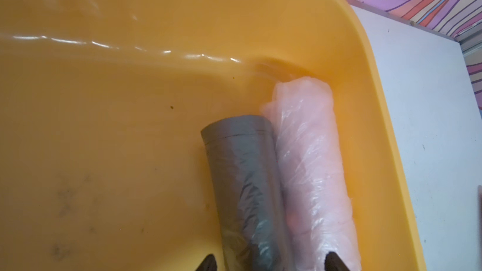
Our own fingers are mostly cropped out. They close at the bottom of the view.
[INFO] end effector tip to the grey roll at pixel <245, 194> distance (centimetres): 3.5
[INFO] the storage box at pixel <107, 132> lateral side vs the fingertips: left
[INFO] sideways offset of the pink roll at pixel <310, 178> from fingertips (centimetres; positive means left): -2.7
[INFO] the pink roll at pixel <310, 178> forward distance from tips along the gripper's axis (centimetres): 4.5
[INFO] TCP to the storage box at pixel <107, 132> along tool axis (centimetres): 4.9
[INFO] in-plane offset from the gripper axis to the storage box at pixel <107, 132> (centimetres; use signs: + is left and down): 9.7, -4.5
